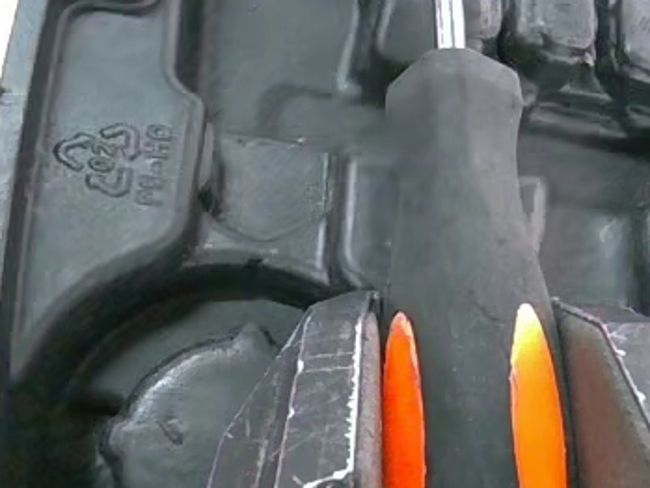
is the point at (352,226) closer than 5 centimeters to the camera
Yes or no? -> no
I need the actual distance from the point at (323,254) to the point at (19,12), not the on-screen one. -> 5.5 centimeters
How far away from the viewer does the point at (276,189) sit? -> 11.8 centimeters
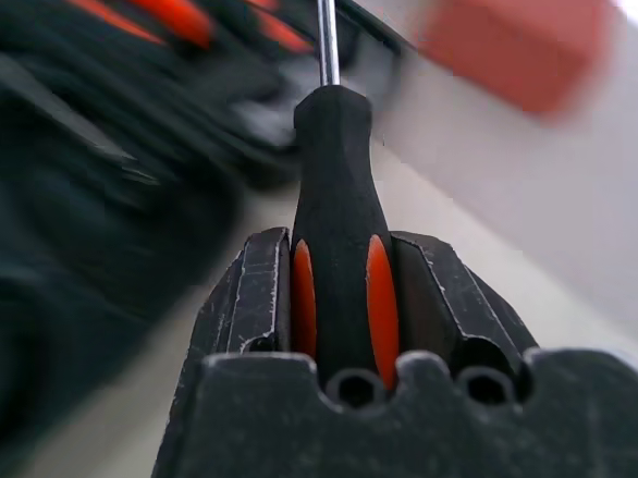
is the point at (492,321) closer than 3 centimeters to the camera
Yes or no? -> no
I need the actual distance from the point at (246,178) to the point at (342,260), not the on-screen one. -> 9.1 centimeters
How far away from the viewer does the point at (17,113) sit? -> 15.5 centimeters
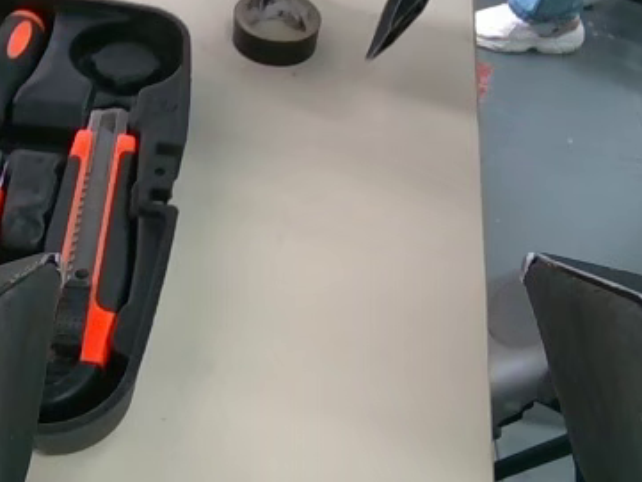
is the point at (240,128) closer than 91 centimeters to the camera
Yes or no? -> yes
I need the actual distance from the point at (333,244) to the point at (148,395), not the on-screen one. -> 11.3 centimeters
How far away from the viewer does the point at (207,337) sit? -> 29.0 centimeters
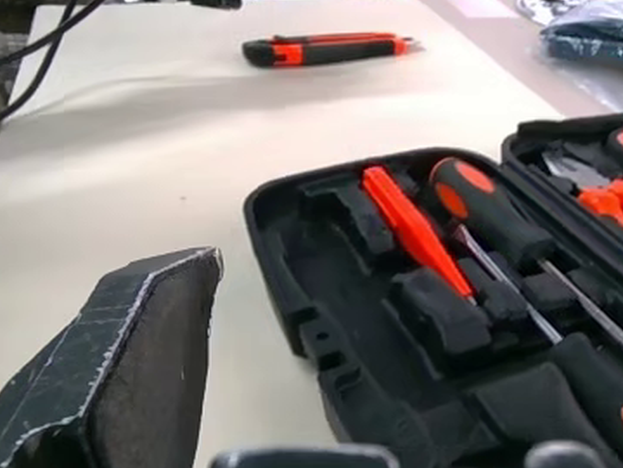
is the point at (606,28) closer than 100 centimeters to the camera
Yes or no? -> yes
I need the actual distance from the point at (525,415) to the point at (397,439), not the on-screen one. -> 4.4 centimeters
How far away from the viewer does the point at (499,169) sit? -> 35.6 centimeters
